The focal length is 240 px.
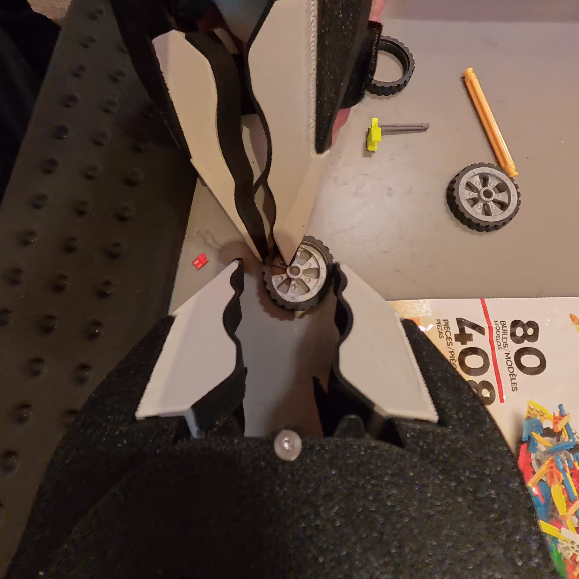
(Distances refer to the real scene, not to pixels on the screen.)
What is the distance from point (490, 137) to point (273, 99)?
0.570ft

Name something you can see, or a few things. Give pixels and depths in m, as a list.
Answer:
- bare black tyre (391, 65): 0.182 m
- small toy wheel (297, 282): 0.151 m
- grey table (391, 219): 0.163 m
- printed box (501, 360): 0.143 m
- orange rod (488, 122): 0.171 m
- grey rod (405, 128): 0.171 m

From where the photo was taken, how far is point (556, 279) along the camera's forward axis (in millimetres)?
159

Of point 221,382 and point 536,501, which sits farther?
point 536,501

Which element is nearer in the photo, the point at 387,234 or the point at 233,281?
the point at 233,281

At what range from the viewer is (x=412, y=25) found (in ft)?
0.618

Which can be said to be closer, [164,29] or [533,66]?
[164,29]

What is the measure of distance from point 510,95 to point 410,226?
5.22 inches

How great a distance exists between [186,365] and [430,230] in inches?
6.53

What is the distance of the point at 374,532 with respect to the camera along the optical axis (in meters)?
0.040

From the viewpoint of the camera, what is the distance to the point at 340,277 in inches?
4.93

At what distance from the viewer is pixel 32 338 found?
125 mm

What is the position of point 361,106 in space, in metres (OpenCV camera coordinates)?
(0.052, -0.133, 0.176)

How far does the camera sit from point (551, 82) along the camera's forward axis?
18.3cm

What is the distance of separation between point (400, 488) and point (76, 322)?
15.7cm

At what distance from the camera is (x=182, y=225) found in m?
0.152

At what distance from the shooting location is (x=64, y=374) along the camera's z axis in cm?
12.3

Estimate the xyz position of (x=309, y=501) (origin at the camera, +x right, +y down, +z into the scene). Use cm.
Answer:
(0.4, 3.8, 4.4)
